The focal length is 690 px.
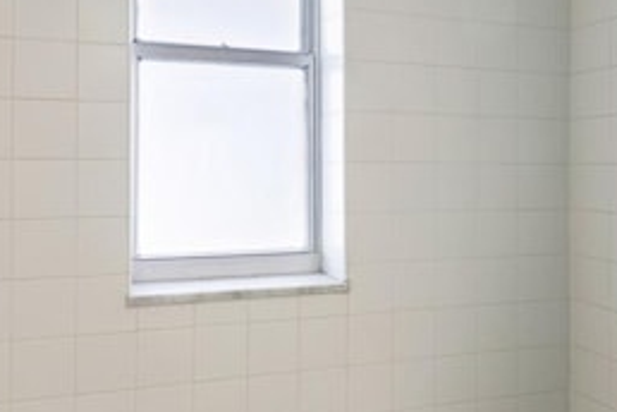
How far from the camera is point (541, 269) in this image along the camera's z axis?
1938 mm

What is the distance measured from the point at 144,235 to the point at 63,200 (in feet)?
0.97

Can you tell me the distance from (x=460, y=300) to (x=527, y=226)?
0.28m

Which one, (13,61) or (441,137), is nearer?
(13,61)

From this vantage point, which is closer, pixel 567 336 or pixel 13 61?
pixel 13 61

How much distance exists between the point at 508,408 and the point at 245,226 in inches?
34.1

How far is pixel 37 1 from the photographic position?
1484 millimetres

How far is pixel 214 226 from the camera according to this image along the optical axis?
1.84 meters

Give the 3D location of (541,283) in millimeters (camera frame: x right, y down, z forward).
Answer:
(647, 212, 1940)

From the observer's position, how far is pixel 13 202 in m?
1.48

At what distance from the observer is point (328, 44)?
5.91ft

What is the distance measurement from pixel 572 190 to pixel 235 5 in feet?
3.48

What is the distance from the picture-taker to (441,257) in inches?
72.5

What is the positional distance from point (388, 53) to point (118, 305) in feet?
2.96

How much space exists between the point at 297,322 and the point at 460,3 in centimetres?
93

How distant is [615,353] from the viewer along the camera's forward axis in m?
1.81

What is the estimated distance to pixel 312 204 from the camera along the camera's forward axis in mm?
1894

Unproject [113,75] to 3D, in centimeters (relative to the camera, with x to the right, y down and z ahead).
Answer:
(-44, -29, 154)

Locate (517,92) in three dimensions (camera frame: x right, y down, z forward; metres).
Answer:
(0.57, -0.31, 1.89)

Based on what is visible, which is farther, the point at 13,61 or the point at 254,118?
the point at 254,118

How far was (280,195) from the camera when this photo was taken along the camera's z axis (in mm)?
1891
